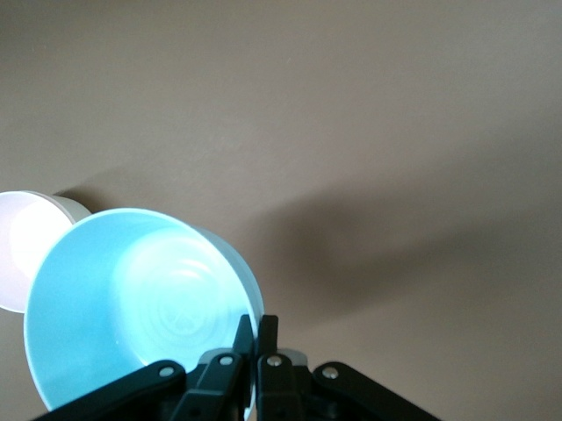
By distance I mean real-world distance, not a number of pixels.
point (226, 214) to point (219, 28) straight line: 180 mm.
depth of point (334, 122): 320 mm.
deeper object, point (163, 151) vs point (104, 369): Point (163, 151).
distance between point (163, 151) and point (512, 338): 389 mm.
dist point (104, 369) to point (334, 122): 263 mm.
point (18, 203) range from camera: 342 mm.
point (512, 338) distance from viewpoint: 323 mm.
